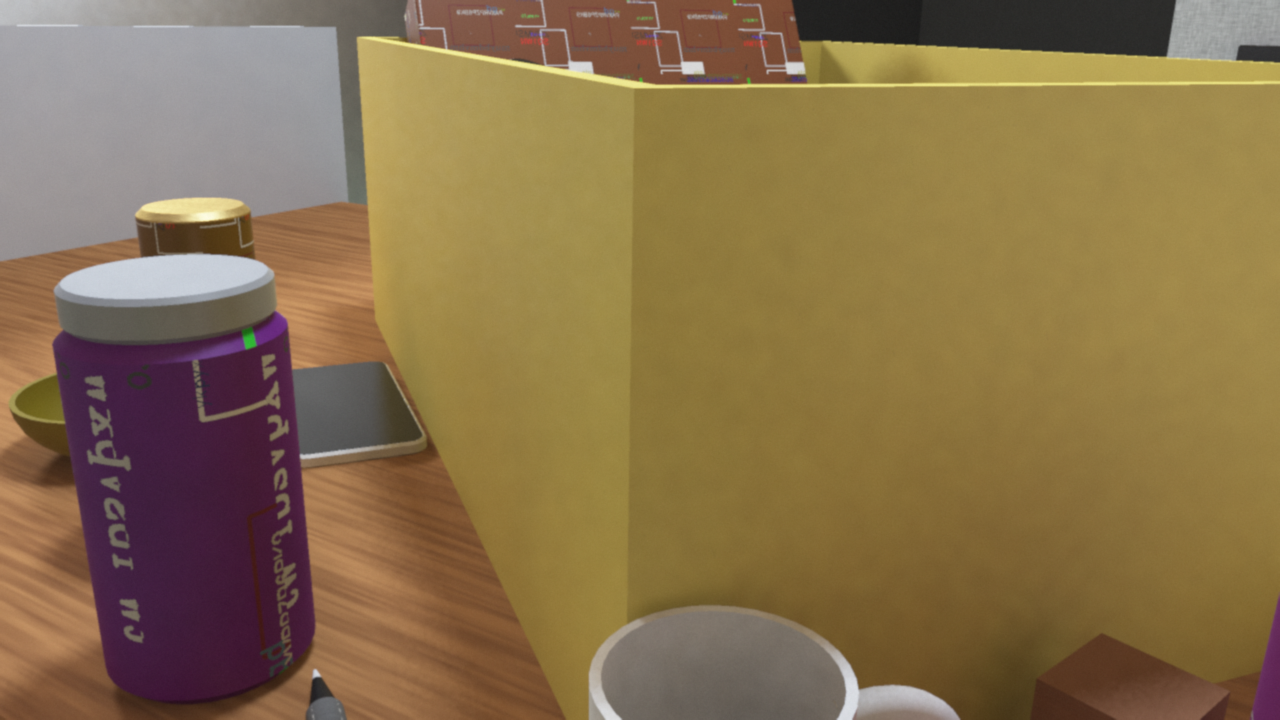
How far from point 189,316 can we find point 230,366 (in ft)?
0.068

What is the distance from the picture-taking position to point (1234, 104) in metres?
0.313

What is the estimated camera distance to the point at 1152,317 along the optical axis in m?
0.327

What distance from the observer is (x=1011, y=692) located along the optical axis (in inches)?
14.02

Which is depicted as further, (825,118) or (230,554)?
(230,554)

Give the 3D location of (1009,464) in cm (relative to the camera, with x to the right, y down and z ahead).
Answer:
(11.5, 3.3, 32.5)

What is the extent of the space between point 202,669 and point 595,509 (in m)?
0.162

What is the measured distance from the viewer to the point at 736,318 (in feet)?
0.902

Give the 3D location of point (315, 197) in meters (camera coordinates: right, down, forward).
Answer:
(-0.419, -0.210, 1.346)

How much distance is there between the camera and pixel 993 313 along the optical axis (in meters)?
0.305

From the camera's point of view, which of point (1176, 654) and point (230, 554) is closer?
point (230, 554)

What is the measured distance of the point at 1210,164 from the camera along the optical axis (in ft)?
1.040

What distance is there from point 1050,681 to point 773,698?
0.295 feet

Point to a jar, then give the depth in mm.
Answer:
(186, 472), 341 mm

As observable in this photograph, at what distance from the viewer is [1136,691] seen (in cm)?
31.2

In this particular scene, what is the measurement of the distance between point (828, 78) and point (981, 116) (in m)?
0.644

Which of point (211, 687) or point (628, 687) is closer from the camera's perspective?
point (628, 687)

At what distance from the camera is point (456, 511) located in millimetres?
522
